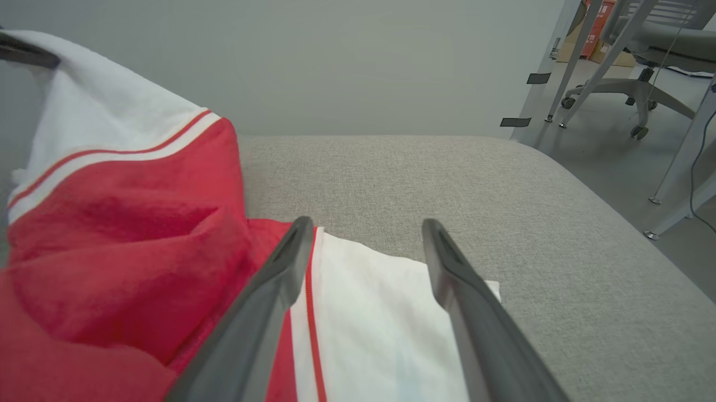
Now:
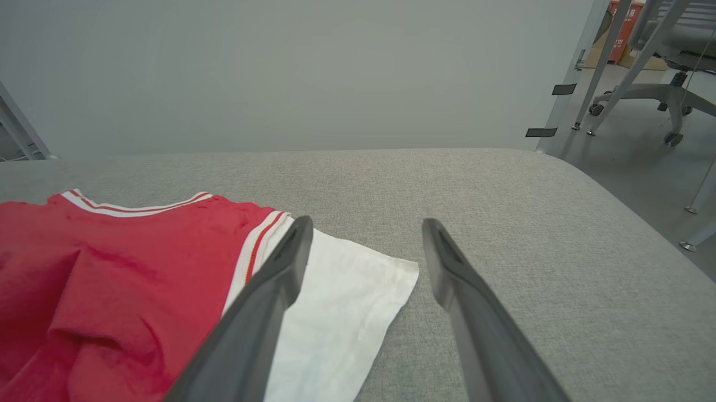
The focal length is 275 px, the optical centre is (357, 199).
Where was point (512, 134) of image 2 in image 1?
[487, 124]
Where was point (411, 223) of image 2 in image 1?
[377, 213]
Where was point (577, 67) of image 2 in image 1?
[552, 56]
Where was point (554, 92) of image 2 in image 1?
[528, 81]
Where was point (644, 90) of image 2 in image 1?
[614, 85]
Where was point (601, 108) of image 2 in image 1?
[572, 101]
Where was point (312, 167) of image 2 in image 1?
[273, 153]
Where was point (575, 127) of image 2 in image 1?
[548, 119]
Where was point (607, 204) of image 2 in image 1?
[579, 193]
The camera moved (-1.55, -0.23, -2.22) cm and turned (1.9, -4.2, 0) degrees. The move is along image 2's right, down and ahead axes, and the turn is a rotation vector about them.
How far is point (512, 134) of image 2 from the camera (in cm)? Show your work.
Same point in image 1: (487, 124)
Lens distortion: small
Without the rotation = (487, 124) rotated by (-1.9, 4.2, 0) degrees = (511, 131)
Disparity in y = 131 - 134 = -3 px, too small to triangulate
Estimated depth ≈ 60.3 cm
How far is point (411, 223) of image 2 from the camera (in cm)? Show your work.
Same point in image 1: (377, 213)
Lens distortion: small
Without the rotation = (377, 213) rotated by (-1.9, 4.2, 0) degrees = (397, 222)
Disparity in x = 397 - 411 = -14 px
Pixels from centre = 397 - 357 = 40 px
Depth = (focal length · move right - pixels from centre · move ahead) / disparity = (275 · (-1.55) - 40 · (-2.22)) / (-14) = (-426.25 - (-88.8)) / (-14) = -337.45 / (-14) = 24.1 cm
